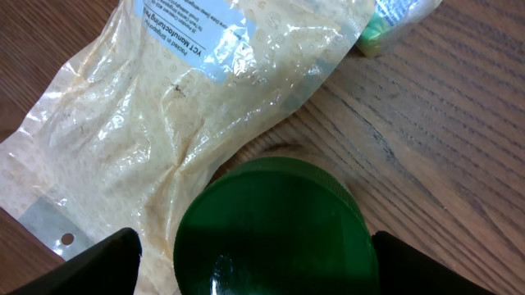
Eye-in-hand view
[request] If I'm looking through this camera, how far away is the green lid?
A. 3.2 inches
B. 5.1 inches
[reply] A.
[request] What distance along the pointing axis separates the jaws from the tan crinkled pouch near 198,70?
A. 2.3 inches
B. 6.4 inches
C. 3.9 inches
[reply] A.
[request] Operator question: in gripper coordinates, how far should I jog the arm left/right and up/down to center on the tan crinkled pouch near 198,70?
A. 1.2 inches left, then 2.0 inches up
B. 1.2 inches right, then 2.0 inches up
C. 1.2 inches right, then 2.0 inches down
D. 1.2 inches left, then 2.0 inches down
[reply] A.
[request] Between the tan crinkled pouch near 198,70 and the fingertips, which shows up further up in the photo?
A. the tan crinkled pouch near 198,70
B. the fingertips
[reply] A.
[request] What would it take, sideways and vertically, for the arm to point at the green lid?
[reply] 0.2 inches right, then 0.5 inches up
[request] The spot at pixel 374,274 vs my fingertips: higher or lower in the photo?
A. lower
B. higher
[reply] A.
